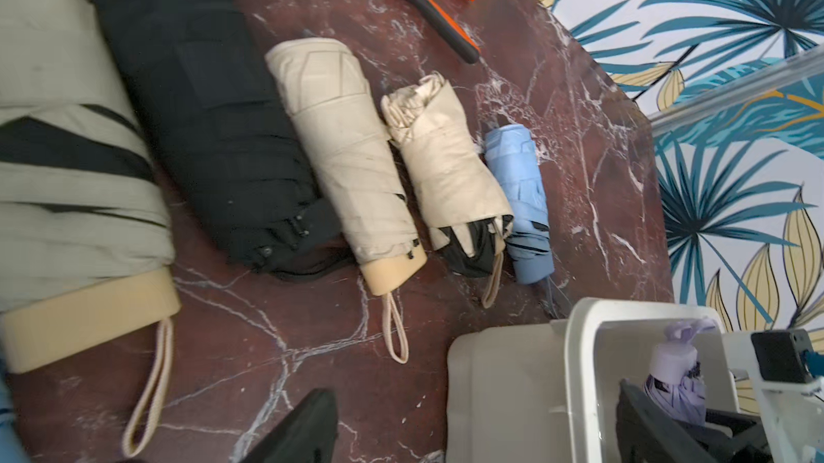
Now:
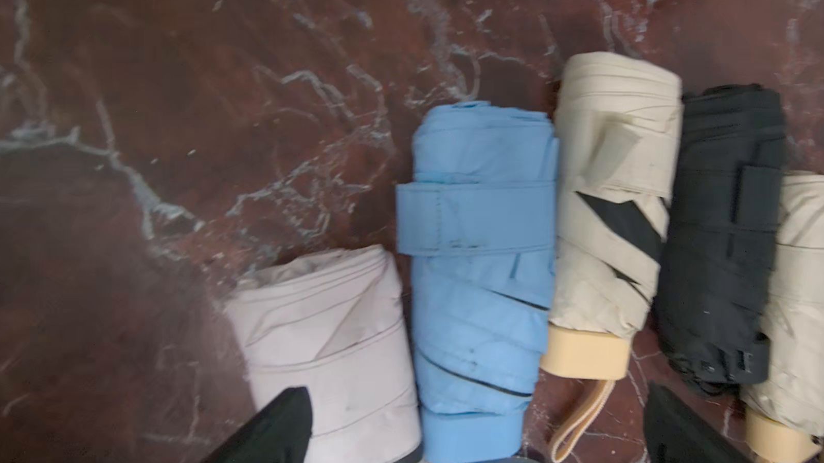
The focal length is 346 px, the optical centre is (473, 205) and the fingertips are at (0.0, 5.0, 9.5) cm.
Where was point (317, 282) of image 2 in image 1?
out of view
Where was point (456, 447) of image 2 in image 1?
out of view
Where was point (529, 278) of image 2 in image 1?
out of view
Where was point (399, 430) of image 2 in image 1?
out of view
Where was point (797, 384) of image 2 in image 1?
[366, 222]
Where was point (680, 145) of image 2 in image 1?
[105, 45]
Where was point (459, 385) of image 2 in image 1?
out of view
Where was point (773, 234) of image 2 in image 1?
[269, 106]
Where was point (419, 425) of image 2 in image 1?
out of view
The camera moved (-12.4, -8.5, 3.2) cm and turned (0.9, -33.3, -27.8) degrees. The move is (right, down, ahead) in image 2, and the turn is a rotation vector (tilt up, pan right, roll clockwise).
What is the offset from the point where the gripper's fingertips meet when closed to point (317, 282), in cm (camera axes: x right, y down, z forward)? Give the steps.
In image 1: out of view, so can't triangulate
Estimated depth ≈ 13.6 cm
Right of the camera ≈ -6.1 cm
Down from the camera ≈ 2.8 cm
Offset = (right, down, depth) − fingertips = (-6.1, 2.8, 13.6) − (0.0, 5.0, 9.5) = (-6.1, -2.2, 4.1) cm
Would closing now pinch that exact spot? no
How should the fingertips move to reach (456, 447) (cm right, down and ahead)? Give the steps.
In image 1: out of view, so can't triangulate
Estimated depth ≈ 16.7 cm
Right of the camera ≈ -0.8 cm
Down from the camera ≈ 11.0 cm
Offset = (right, down, depth) − fingertips = (-0.8, 11.0, 16.7) − (0.0, 5.0, 9.5) = (-0.8, 6.0, 7.2) cm
Would closing now pinch that exact spot? no
